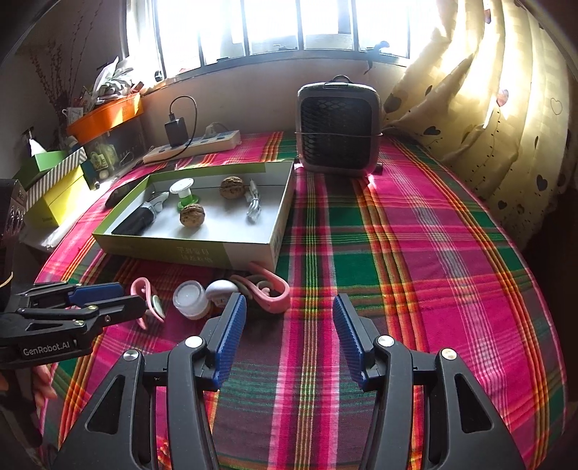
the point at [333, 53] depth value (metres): 0.39
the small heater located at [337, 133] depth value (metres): 0.26
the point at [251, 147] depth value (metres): 0.44
